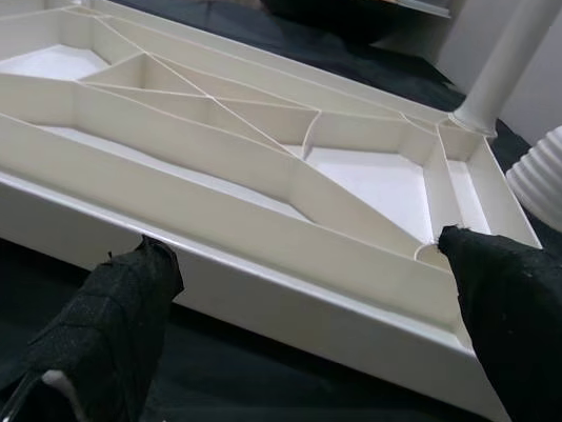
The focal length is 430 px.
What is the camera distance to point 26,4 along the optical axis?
0.427 meters

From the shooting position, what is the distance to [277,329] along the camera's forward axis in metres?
0.180

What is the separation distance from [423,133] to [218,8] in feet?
1.615

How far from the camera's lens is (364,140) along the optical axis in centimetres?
38.6

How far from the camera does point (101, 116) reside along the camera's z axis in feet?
0.945

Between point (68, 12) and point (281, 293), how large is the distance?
0.390 m

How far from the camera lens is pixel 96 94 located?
0.935ft

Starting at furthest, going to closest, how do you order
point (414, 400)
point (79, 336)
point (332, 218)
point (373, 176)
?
1. point (373, 176)
2. point (332, 218)
3. point (414, 400)
4. point (79, 336)

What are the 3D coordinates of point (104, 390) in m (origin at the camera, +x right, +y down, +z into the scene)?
(-0.027, 0.027, 0.066)

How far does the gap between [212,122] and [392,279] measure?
0.589 feet

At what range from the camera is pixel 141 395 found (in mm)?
80

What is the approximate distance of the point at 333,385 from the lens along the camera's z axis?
0.182 meters

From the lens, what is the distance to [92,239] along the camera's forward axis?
176 millimetres

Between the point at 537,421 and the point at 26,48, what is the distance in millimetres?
445

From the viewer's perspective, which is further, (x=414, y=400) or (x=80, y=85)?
(x=80, y=85)

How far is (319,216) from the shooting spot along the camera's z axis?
0.268 meters

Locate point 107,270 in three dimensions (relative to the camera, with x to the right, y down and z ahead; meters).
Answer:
(-0.031, 0.011, 0.079)

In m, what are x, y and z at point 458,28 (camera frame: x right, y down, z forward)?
(0.314, -0.321, 0.761)

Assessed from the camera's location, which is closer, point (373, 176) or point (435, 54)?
point (373, 176)

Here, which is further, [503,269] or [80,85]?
[80,85]

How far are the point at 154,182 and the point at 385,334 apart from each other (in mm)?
128

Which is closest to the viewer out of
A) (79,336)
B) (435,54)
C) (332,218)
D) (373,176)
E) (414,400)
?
(79,336)
